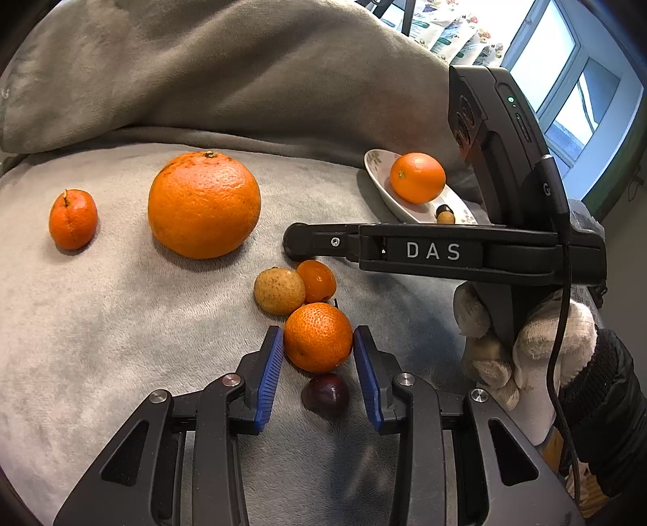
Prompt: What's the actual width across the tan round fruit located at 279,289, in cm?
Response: 2.9

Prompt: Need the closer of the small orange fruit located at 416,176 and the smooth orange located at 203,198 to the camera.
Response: smooth orange

